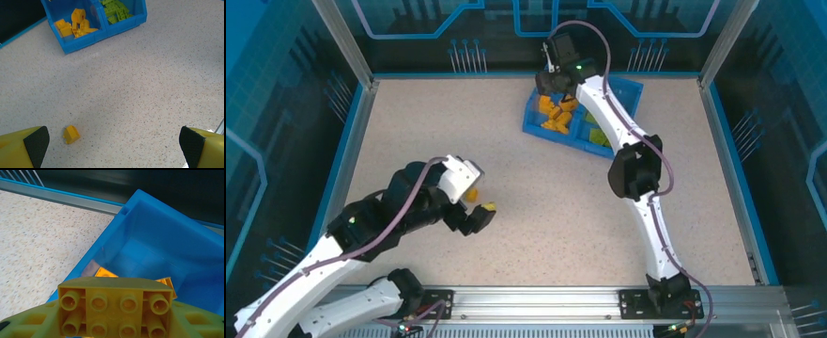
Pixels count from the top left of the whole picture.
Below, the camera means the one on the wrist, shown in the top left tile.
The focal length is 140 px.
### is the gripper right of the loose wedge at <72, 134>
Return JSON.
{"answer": true}

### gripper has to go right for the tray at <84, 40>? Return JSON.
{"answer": false}

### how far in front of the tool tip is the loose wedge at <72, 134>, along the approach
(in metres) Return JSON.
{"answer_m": 0.160}

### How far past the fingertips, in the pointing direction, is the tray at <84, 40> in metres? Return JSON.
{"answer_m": 0.380}

